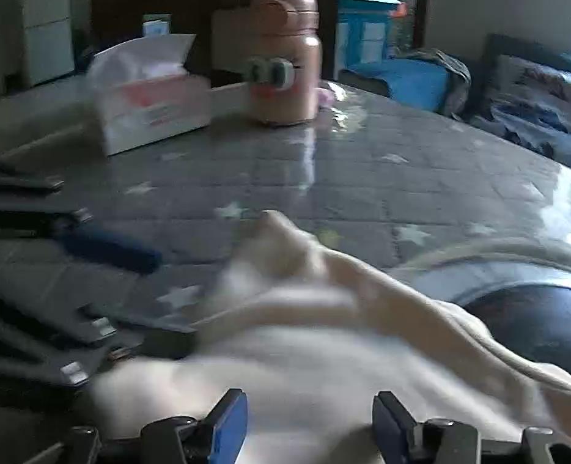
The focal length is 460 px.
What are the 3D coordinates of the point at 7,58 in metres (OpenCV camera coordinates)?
(-2.731, -1.793, 3.629)

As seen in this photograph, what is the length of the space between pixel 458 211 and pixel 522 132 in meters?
1.294

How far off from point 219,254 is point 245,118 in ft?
0.920

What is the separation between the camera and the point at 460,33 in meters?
1.869

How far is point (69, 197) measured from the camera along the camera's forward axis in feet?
1.204

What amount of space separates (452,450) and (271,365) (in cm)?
12.1

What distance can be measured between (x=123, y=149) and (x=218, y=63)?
9.617 ft

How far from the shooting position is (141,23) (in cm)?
381.7

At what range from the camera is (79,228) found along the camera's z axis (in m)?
0.195

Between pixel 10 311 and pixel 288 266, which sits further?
pixel 288 266

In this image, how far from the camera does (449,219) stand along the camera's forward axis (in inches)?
13.51

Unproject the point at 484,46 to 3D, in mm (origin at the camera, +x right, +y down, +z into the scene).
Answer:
(843, -837, 1729)

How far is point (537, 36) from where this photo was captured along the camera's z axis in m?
1.619

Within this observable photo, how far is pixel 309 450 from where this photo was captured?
15.2 centimetres

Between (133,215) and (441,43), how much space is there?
80.25 inches

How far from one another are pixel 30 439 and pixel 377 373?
0.163m

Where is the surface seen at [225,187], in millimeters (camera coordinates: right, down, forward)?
(-49, -37, 375)

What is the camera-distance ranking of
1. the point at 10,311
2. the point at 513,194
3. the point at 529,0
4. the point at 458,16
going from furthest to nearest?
the point at 458,16 > the point at 529,0 > the point at 513,194 > the point at 10,311

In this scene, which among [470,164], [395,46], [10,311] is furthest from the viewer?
[395,46]

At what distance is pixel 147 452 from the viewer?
0.248ft

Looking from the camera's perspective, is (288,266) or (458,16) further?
(458,16)

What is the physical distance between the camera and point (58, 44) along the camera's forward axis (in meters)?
3.767

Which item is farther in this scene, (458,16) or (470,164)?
(458,16)
